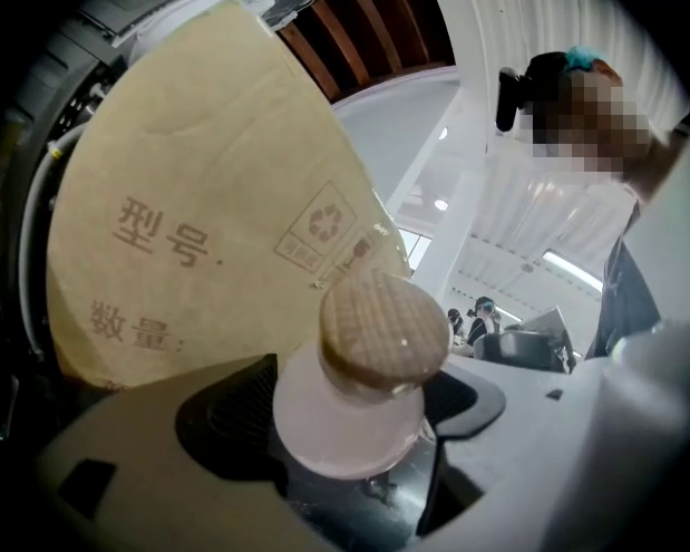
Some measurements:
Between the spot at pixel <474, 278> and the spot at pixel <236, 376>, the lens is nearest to the spot at pixel <236, 376>.
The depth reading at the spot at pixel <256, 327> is 14.6 cm.
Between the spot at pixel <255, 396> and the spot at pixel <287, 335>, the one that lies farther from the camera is the spot at pixel <287, 335>.
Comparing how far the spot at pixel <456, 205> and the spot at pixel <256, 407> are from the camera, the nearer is the spot at pixel <256, 407>.
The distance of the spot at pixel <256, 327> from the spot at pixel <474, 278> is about 584.1 cm.
